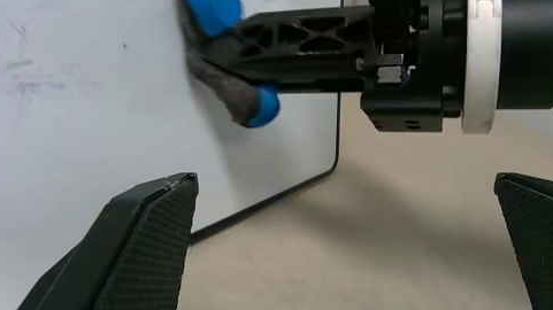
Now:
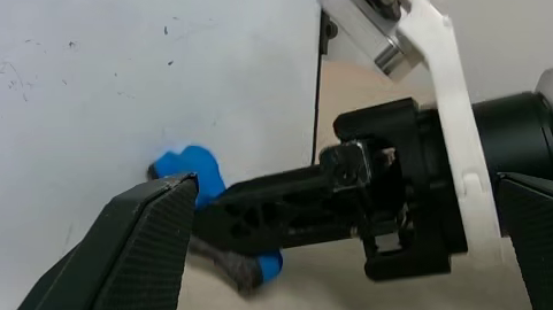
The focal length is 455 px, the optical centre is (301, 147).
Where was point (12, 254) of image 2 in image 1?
[74, 234]
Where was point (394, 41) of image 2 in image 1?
moved
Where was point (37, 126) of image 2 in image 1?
[98, 121]
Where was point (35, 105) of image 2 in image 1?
[97, 101]
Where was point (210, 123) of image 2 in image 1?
hidden
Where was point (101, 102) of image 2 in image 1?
[151, 100]
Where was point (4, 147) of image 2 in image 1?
[71, 139]
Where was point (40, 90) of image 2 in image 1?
[102, 88]
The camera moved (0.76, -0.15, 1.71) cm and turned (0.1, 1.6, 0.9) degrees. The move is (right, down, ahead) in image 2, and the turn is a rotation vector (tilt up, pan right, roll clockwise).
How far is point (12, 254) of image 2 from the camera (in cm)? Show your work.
Match in image 1: (74, 234)
Lens distortion: small
With the camera's turn undone = (74, 234) rotated by (-0.1, -1.6, -0.9) degrees = (59, 240)
Shift in x = 59 - 12 = 47 px
Pixels from centre = 59 - 301 = -242 px
Depth = (focal length * move right - pixels from centre * move ahead) / shift = (455 * 0.76 - (-242) * 1.71) / 47 = (345.8 - (-413.82)) / 47 = 759.62 / 47 = 16.2 cm
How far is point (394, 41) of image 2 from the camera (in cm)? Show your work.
Match in image 1: it moved, so can't triangulate
Estimated depth: about 14.3 cm
